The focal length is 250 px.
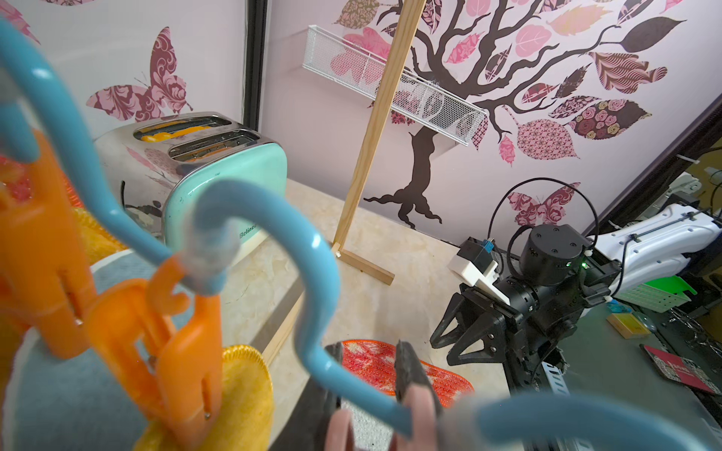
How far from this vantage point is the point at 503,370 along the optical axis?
0.482 meters

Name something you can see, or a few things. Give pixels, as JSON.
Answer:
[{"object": "orange clothespin", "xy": [184, 351]}]

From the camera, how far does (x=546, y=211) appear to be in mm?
732

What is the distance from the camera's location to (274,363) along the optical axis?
36.4cm

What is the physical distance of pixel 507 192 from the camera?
0.721 metres

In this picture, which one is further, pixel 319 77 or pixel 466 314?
pixel 319 77

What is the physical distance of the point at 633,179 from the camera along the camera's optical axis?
0.645 metres

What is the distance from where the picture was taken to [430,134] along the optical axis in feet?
2.235

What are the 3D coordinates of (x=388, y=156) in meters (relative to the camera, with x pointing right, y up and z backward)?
(0.071, 0.161, -0.734)

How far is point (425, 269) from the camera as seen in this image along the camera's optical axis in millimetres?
635

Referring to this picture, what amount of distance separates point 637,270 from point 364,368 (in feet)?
1.442

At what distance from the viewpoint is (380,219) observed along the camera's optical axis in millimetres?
751

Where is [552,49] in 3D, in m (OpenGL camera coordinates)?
(0.409, 0.338, -0.544)

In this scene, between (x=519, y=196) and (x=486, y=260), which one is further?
(x=519, y=196)

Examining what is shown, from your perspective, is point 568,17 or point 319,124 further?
point 319,124

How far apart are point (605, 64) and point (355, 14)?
55.4 centimetres

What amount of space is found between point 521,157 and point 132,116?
0.845 meters

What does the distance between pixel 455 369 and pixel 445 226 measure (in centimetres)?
44.3
